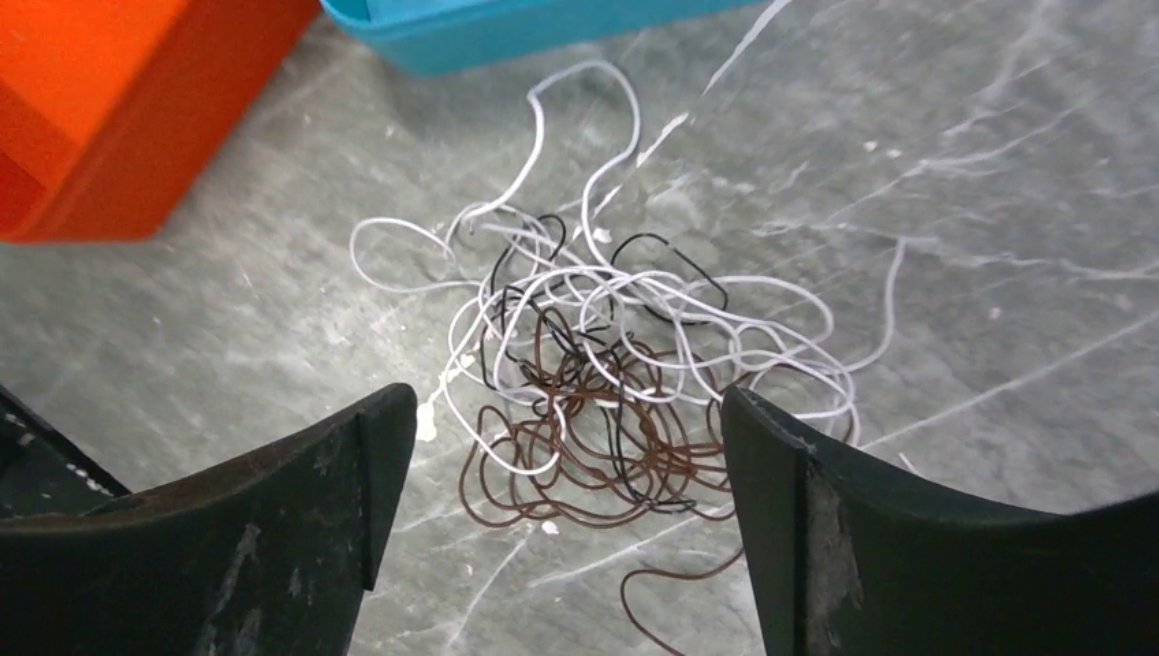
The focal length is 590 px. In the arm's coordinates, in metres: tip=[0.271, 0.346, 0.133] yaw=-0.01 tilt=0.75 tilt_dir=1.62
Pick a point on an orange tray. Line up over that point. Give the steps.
Orange tray: pixel (134, 75)
Going straight down, the gripper lands at: (594, 333)
Offset right in the image ~ -0.159 m
Offset up in the image ~ 0.100 m
Image right, in the arm's axes = (cos(yaw), sin(yaw)) = (cos(-0.01), sin(-0.01)) = (1.000, -0.010)
Image up, in the arm's axes = (-sin(yaw), cos(yaw)) = (0.010, 1.000)
Move = offset right * image right + offset up * image up = -0.159 * (1.000, -0.010) + 0.100 * (0.010, 1.000) = (-0.158, 0.102) m
Goal = tip + move = (0.271, 0.346) + (-0.158, 0.102) = (0.113, 0.448) m
Length of the move = sqrt((-0.158)**2 + 0.102**2) = 0.188 m
Lined up before moving (within 0.02 m)? 0.188 >= 0.02, so no
